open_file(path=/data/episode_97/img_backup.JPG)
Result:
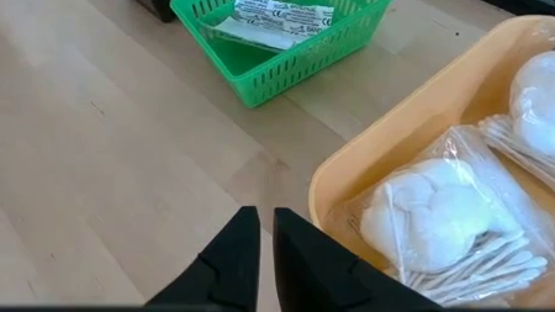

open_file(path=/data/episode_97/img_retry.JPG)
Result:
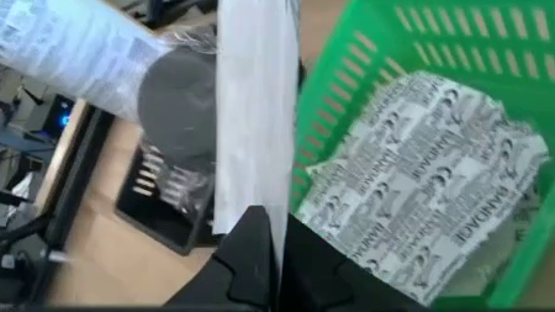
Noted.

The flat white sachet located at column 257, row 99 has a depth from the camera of 0.109m.
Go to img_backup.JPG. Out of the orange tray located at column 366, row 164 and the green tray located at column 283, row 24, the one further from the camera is the green tray.
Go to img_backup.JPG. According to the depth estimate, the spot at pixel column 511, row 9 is 0.374m from the camera.
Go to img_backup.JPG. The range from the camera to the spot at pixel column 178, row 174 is 0.311m.
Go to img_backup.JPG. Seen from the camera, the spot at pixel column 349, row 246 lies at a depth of 0.263m.
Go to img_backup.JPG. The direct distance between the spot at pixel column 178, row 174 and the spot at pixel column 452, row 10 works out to 0.285m.
